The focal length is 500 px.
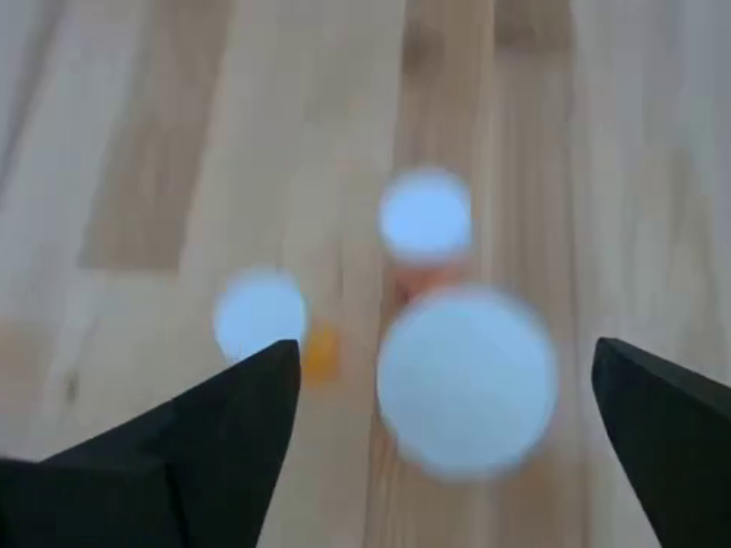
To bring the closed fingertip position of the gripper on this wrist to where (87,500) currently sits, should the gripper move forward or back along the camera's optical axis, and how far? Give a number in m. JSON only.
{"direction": "back", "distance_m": 0.061}

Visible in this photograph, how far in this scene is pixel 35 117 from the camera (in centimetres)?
24.9

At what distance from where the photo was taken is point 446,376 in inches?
4.73

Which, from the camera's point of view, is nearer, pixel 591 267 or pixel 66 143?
pixel 591 267

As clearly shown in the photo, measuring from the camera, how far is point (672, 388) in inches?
2.92

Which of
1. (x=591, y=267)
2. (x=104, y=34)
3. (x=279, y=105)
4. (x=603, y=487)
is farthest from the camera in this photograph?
(x=104, y=34)

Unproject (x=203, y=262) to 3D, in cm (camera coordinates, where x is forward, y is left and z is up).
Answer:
(21.3, 6.8, 0.5)

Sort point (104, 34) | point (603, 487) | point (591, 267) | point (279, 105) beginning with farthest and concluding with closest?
point (104, 34) > point (279, 105) > point (591, 267) > point (603, 487)

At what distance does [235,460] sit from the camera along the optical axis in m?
0.07

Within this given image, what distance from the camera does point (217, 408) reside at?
0.238 feet

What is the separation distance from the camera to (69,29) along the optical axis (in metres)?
0.27

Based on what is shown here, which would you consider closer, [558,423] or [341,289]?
[558,423]

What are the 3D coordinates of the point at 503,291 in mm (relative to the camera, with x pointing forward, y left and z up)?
(191, -55, -7)

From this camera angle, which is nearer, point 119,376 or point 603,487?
point 603,487

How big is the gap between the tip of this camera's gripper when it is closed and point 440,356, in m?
0.01

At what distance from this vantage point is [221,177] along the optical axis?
22.5 centimetres

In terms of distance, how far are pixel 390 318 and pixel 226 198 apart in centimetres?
9.2

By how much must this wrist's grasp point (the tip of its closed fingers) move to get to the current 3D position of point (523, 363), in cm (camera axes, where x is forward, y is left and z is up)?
(1.1, -2.1, -0.3)

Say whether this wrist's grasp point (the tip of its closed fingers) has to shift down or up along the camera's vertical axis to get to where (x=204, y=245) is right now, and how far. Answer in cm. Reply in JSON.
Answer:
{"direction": "up", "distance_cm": 3.1}

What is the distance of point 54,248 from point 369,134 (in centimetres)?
14.8

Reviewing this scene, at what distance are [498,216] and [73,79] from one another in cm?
22.0

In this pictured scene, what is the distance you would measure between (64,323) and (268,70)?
145 mm

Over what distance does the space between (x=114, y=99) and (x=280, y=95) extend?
83 millimetres

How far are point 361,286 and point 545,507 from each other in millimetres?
106

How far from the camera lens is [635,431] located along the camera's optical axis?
0.09 metres

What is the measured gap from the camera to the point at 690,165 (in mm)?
196

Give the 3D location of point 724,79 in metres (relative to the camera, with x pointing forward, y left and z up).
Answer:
(0.206, -0.161, 0.087)
